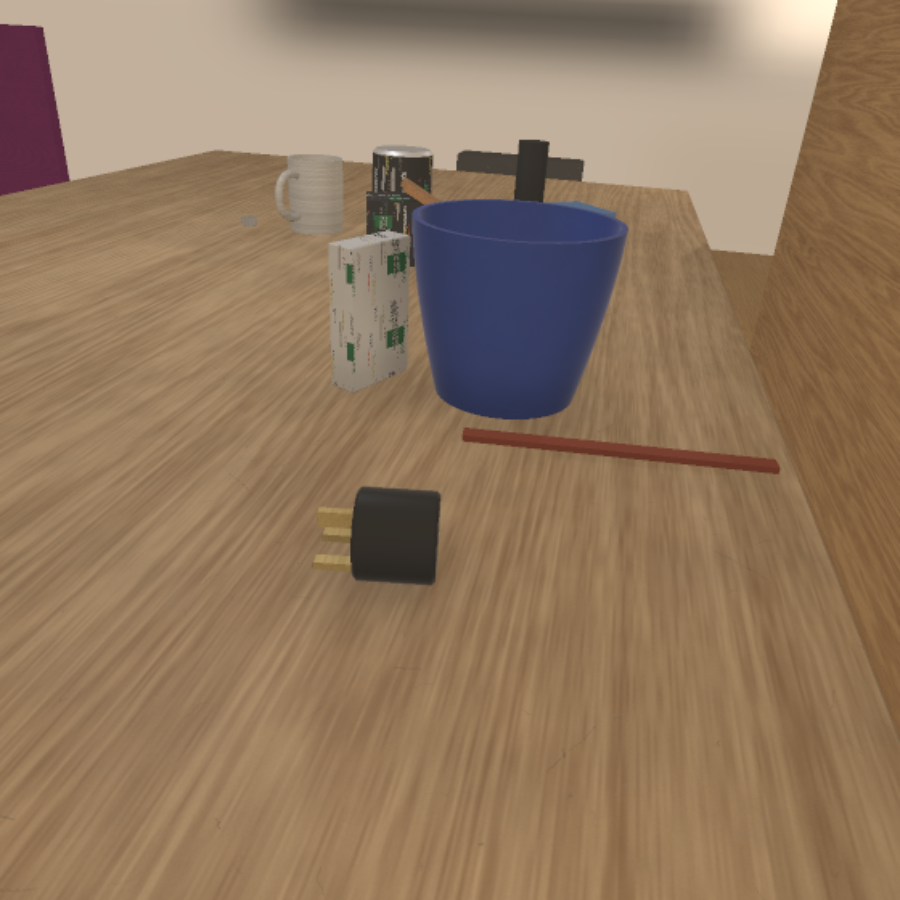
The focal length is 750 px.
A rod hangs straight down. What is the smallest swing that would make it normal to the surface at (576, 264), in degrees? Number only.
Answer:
86
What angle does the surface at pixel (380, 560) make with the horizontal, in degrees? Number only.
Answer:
89
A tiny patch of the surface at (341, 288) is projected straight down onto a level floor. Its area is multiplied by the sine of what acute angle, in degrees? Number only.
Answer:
0
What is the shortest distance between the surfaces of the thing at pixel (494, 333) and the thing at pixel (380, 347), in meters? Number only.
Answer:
0.009
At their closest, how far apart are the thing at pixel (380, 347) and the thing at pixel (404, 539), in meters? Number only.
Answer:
0.189
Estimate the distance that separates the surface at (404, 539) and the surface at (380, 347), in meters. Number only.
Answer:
0.249
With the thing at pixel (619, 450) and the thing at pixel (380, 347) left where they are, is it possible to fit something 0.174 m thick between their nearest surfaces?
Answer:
nope
